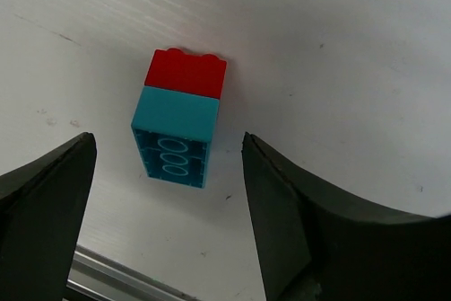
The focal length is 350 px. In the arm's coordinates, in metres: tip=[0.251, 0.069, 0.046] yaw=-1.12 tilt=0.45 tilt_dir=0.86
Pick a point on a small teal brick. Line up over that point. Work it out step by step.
Small teal brick: at (174, 122)
Where the gripper would land: (168, 142)
Gap right in the image ~ 0.004 m
Gap up in the image ~ 0.013 m
Image right, in the arm's axes = (cos(yaw), sin(yaw)) = (cos(-1.12), sin(-1.12)) = (0.436, -0.900)
Image up, in the arm's axes = (-sin(yaw), cos(yaw)) = (0.900, 0.436)
Move = gap right * image right + gap up * image up = 0.004 * (0.436, -0.900) + 0.013 * (0.900, 0.436) = (0.013, 0.002) m
New position = tip + move = (0.251, 0.069) + (0.013, 0.002) = (0.264, 0.071) m
Length of the move = sqrt(0.013**2 + 0.002**2) = 0.013 m
Lined up to begin with (within 0.02 m)? 0.013 < 0.02, so yes
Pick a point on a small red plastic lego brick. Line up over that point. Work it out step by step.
Small red plastic lego brick: at (197, 75)
Where the gripper would land: (168, 142)
Gap right in the image ~ 0.009 m
Gap up in the image ~ 0.026 m
Image right, in the arm's axes = (cos(yaw), sin(yaw)) = (cos(-1.12), sin(-1.12)) = (0.436, -0.900)
Image up, in the arm's axes = (-sin(yaw), cos(yaw)) = (0.900, 0.436)
Move = gap right * image right + gap up * image up = 0.009 * (0.436, -0.900) + 0.026 * (0.900, 0.436) = (0.027, 0.003) m
New position = tip + move = (0.251, 0.069) + (0.027, 0.003) = (0.278, 0.072) m
Length of the move = sqrt(0.027**2 + 0.003**2) = 0.027 m
Lined up to begin with (within 0.02 m)? 0.027 >= 0.02, so no
